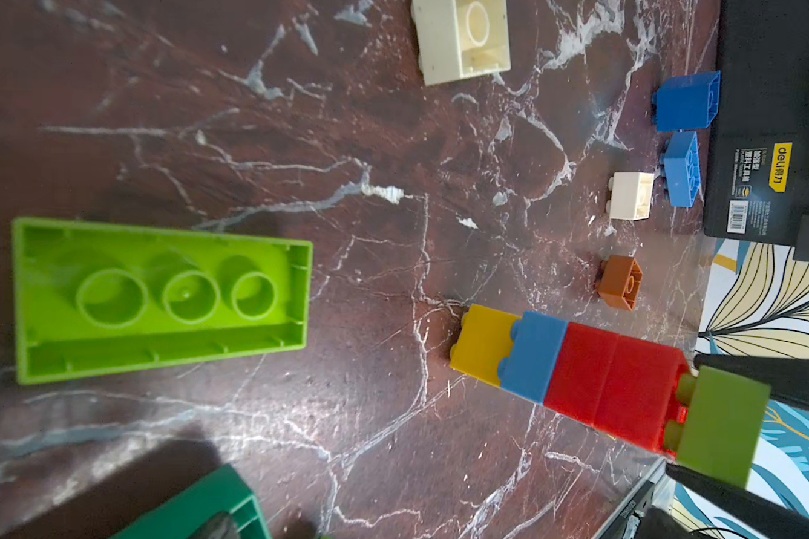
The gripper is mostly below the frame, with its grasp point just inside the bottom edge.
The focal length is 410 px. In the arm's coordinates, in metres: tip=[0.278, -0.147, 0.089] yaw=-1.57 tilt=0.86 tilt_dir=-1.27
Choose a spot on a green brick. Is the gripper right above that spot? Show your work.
Green brick: at (130, 299)
Spot straight below the gripper: (281, 414)
Error right in the picture ≈ -0.038 m
Error up in the picture ≈ 0.048 m
Picture right, in the arm's axes = (cos(yaw), sin(yaw)) = (cos(-1.57), sin(-1.57)) = (0.001, -1.000)
Picture up, in the arm's axes = (-sin(yaw), cos(yaw)) = (1.000, 0.001)
Move = error right · picture right + error up · picture up = -0.038 · (0.001, -1.000) + 0.048 · (1.000, 0.001) = (0.048, 0.038) m
Target = tip + move = (0.278, -0.147) + (0.048, 0.038) = (0.326, -0.109) m
Distance to move = √(0.048² + 0.038²) = 0.061 m
Lined up (within 0.02 m)? 0.061 ≥ 0.02, so no
